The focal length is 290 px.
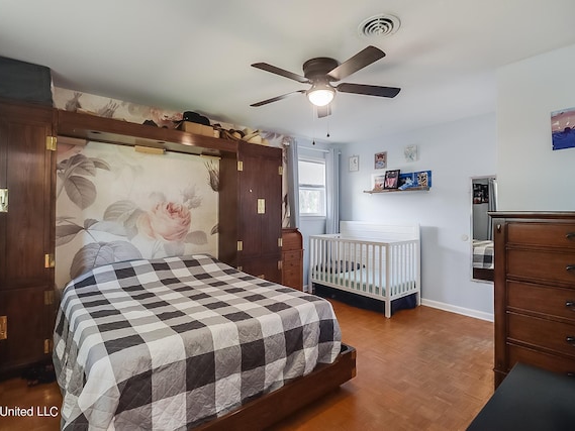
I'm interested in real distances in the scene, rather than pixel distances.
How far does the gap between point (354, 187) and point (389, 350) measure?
282 cm

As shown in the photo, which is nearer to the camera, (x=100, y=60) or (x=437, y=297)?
(x=100, y=60)

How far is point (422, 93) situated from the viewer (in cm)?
278

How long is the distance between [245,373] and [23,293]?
1909mm

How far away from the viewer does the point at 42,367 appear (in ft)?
7.48

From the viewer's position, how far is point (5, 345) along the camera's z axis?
86.3 inches

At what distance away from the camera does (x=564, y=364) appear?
5.44 feet

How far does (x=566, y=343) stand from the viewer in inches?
65.0

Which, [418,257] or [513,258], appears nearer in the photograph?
[513,258]

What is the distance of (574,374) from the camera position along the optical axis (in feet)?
5.30

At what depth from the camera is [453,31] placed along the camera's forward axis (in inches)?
71.0

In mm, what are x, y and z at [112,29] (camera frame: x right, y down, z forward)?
(-1094, -1166, 1844)

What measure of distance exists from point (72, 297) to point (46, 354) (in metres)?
0.62

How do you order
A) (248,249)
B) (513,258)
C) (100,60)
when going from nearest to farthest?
(513,258), (100,60), (248,249)

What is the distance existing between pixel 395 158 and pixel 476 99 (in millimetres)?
1419

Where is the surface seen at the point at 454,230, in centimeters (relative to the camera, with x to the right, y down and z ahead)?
(213, 19, 366)

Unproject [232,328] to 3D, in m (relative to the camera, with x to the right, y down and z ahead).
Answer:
(-0.30, 0.62, 1.60)

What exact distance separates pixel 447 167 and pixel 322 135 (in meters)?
1.80

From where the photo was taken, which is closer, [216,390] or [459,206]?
[216,390]

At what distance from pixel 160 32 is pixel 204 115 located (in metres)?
1.62

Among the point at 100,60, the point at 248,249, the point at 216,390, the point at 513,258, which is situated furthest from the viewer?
the point at 248,249

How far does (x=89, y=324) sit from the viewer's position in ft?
5.32

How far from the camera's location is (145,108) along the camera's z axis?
3.16 meters
